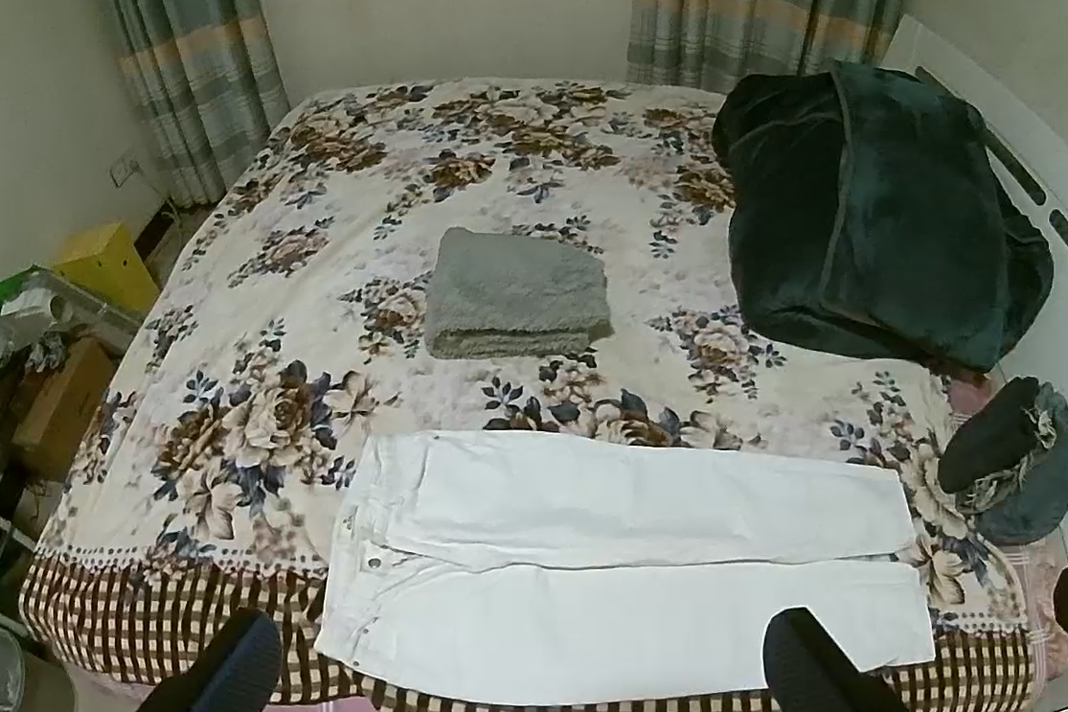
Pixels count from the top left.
Give me the depth of the floral bedspread.
Answer: 42.1 inches.
What's the grey towel at (501, 291)'s width?
Answer: 12.3 inches.
How much distance separates the camera from the dark green blanket?
Answer: 35.6 inches.
How far do you reckon the dark green blanket at (878, 236) is from the floral bedspread at (277, 348)?
Answer: 45.9 inches.
What's the depth to the grey towel at (501, 291)?
Answer: 39.5 inches.
